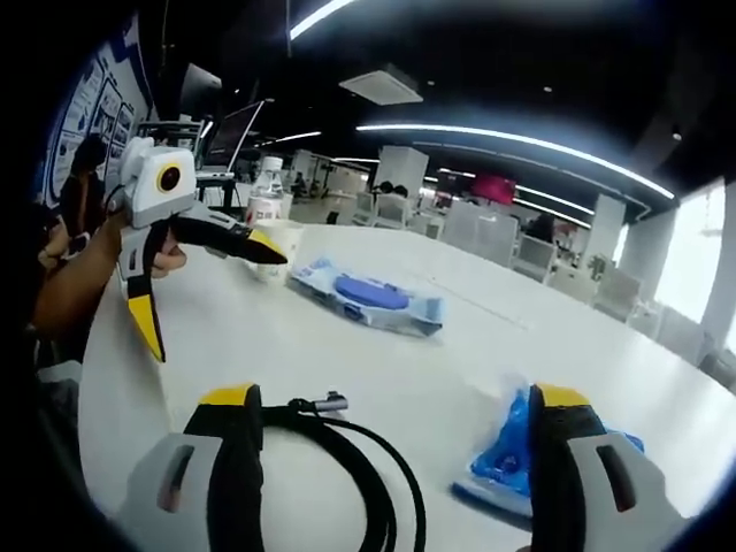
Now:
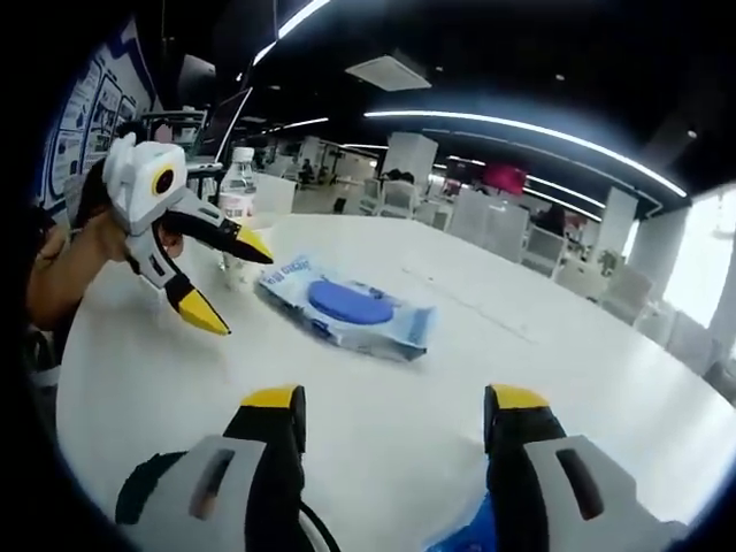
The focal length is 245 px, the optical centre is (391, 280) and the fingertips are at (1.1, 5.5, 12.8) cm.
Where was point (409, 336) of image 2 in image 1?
[426, 317]
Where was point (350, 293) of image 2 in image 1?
[370, 286]
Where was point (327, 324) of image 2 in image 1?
[359, 307]
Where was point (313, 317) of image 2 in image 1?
[346, 302]
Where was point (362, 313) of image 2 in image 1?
[385, 300]
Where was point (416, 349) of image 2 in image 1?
[434, 324]
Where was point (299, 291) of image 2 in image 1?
[328, 283]
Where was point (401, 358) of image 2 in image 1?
[421, 334]
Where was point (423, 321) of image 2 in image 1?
[436, 307]
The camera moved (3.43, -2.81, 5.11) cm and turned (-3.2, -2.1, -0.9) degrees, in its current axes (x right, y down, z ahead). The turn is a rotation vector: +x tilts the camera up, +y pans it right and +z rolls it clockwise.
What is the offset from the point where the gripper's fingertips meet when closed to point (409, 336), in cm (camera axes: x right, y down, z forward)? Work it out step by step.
In image 1: (426, 317)
Lens distortion: small
With the camera's turn undone = (426, 317) rotated by (3.2, 2.1, 0.9) degrees = (434, 304)
Shift in y = 304 - 336 = -32 px
Pixels from centre = 304 - 280 = 24 px
Depth = (focal length * move down - pixels from centre * move ahead) / shift = (245 * (-2.81) - 24 * 5.11) / (-32) = (-688.45 - 122.64) / (-32) = -811.09 / (-32) = 25.3 cm
Right of the camera = (x - centre x) * depth / focal length = (409 - 391) * 25.3 / 245 = 1.9 cm
Down from the camera = (y - centre y) * depth / focal length = (336 - 280) * 25.3 / 245 = 5.8 cm
Offset = (right, down, depth) - fingertips = (1.9, 5.8, 25.3) - (1.1, 5.5, 12.8) = (0.8, 0.3, 12.5) cm
Between the fingers? no
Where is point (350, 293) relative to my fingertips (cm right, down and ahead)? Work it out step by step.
In image 1: (370, 286)
Lens distortion: small
With the camera's turn undone = (370, 286) rotated by (3.2, 2.1, 0.9) degrees = (379, 272)
Shift in x = 379 - 350 = 29 px
Pixels from centre = 379 - 391 = -12 px
Depth = (focal length * move right - pixels from centre * move ahead) / shift = (245 * 3.43 - (-12) * 5.11) / 29 = (840.35 - (-61.32)) / 29 = 901.67 / 29 = 31.1 cm
Right of the camera = (x - centre x) * depth / focal length = (350 - 391) * 31.1 / 245 = -5.2 cm
Down from the camera = (y - centre y) * depth / focal length = (293 - 280) * 31.1 / 245 = 1.7 cm
Offset = (right, down, depth) - fingertips = (-5.2, 1.7, 31.1) - (1.1, 5.5, 12.8) = (-6.3, -3.8, 18.3) cm
Between the fingers? no
